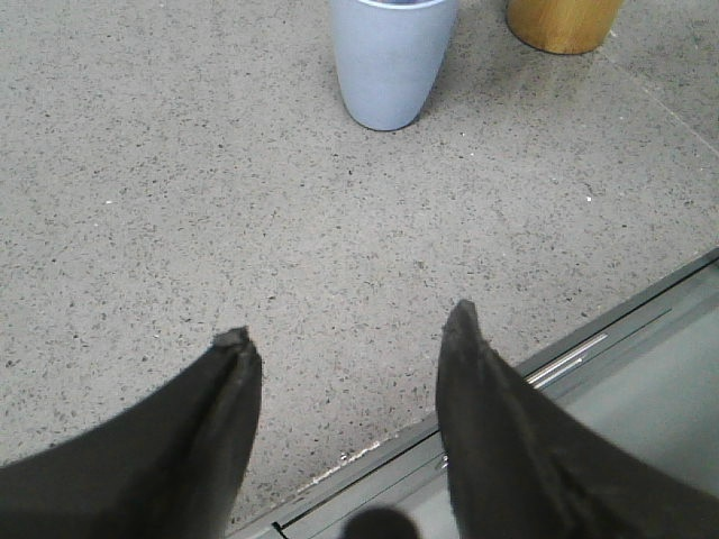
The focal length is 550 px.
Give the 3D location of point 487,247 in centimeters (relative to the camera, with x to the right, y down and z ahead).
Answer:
(7.8, 0.2, 34.0)

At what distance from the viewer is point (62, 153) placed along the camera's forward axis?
368 millimetres

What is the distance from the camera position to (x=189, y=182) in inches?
14.11

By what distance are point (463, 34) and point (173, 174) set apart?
0.256 m

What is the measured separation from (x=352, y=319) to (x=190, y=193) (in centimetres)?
13.5

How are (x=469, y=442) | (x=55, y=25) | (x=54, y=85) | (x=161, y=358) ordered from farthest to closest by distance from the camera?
1. (x=55, y=25)
2. (x=54, y=85)
3. (x=161, y=358)
4. (x=469, y=442)

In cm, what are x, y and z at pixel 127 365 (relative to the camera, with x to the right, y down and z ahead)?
(-12.3, 6.4, 29.2)

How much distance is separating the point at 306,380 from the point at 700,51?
40.9cm

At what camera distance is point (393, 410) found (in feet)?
0.934

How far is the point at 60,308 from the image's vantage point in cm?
30.8

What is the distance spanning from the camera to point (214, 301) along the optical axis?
12.36 inches

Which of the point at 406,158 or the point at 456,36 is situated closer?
the point at 406,158

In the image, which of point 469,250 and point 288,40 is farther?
point 288,40

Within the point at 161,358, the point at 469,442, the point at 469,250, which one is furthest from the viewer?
the point at 469,250

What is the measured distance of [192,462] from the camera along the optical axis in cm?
7.9

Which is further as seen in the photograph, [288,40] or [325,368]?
[288,40]

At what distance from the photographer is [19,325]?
0.992ft

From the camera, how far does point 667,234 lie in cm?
35.0

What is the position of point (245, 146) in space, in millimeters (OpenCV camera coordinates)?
(-79, -67, 376)

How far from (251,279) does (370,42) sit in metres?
0.152

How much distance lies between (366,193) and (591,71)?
213 mm

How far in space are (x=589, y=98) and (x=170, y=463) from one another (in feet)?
1.369

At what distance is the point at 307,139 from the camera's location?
0.382m
